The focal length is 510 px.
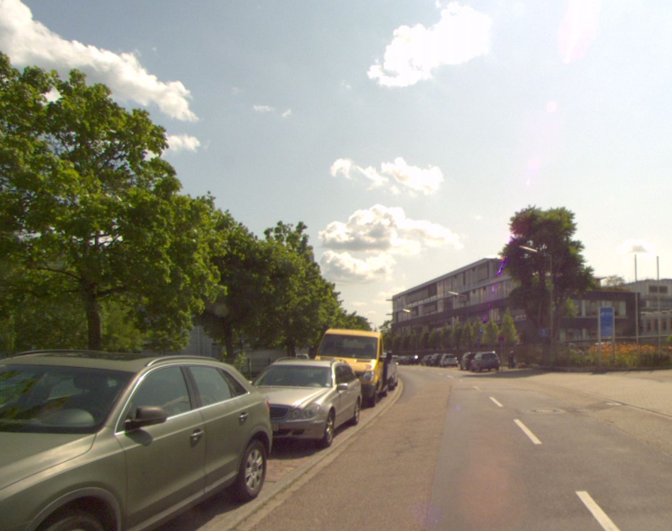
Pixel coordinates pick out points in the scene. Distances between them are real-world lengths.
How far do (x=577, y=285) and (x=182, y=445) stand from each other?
39006 mm

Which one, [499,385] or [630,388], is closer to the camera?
[630,388]

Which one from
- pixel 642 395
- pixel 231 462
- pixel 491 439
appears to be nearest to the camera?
pixel 231 462

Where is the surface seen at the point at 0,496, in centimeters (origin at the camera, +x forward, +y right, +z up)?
(327, -180, -131)

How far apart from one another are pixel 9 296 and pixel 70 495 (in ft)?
40.7

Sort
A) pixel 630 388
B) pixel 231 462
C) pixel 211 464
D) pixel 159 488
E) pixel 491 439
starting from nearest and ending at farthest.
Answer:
pixel 159 488 < pixel 211 464 < pixel 231 462 < pixel 491 439 < pixel 630 388

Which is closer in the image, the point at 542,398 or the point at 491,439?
the point at 491,439

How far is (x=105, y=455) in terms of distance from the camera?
156 inches

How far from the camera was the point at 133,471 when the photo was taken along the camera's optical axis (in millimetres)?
4017

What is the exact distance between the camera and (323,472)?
7.61 m

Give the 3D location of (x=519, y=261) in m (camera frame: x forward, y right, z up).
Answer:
(39.98, 14.74, 0.63)

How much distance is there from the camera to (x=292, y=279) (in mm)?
24498

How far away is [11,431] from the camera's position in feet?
16.4

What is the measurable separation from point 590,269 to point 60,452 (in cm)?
4068

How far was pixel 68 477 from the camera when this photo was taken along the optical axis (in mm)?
3587

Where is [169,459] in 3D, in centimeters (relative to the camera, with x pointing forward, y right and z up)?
(438, -127, -155)

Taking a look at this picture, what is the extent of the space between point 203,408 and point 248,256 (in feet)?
54.5

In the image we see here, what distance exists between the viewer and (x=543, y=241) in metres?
37.5

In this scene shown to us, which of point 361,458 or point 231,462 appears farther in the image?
point 361,458

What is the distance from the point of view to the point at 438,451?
8.28 m

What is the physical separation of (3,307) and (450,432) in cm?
1071

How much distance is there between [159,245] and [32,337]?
26667 mm

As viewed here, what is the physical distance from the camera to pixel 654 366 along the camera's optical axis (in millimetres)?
28739
